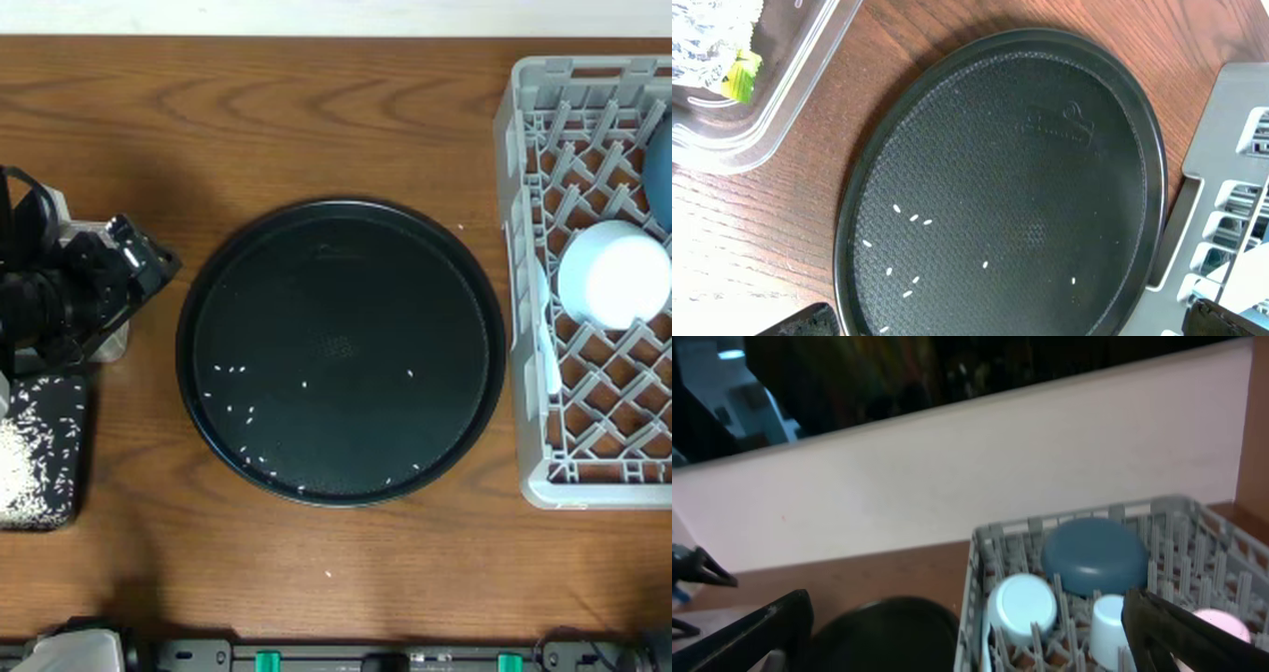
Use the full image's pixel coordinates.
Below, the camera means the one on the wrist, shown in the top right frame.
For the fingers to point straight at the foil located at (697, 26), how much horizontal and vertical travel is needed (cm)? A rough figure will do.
left: 16 cm / up: 7 cm

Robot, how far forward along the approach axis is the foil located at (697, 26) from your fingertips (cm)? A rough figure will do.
13 cm

